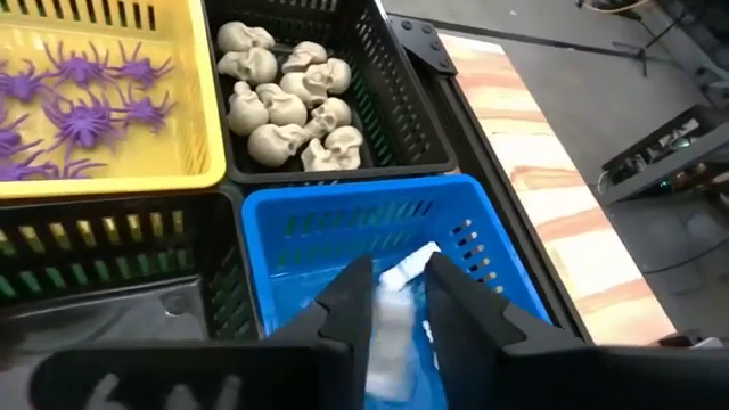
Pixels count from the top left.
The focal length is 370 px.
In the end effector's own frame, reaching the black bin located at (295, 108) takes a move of 0.052 metres left, 0.034 metres up and 0.117 metres forward.
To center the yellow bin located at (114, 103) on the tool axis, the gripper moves 0.138 metres left and 0.040 metres up.
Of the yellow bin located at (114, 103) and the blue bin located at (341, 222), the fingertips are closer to the blue bin.
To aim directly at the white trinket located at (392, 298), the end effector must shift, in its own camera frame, down.
